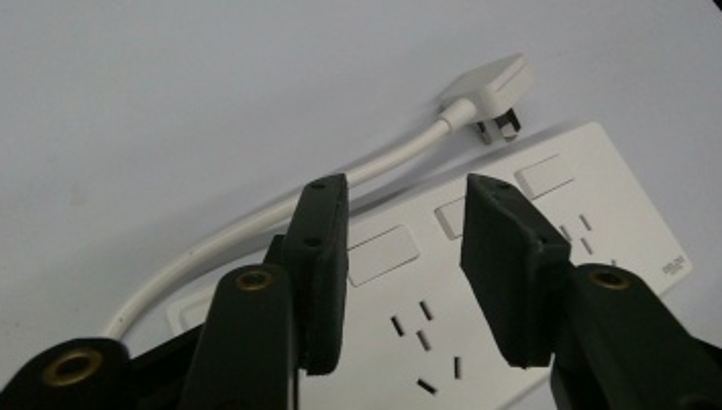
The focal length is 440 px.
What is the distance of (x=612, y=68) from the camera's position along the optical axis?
26.9 centimetres

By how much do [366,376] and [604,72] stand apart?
0.235 metres

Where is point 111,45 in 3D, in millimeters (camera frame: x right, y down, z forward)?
(-111, -71, 200)

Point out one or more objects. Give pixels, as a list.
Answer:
- power strip (557, 229)

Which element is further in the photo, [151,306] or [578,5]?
[578,5]

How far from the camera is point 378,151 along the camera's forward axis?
21.2 cm

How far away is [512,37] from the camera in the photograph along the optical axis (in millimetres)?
258

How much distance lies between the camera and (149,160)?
188 millimetres

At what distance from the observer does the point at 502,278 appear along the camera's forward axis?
0.290 ft

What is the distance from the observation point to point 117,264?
6.77 inches

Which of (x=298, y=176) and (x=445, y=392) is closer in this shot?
(x=445, y=392)

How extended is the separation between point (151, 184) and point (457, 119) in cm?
13.4

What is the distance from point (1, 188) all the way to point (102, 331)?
69 mm

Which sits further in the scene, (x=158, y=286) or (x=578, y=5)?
(x=578, y=5)

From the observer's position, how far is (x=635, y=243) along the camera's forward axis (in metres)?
0.199

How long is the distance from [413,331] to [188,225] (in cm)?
9.9

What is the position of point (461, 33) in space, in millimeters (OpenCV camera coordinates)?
(57, -97, 249)

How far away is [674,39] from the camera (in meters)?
0.293
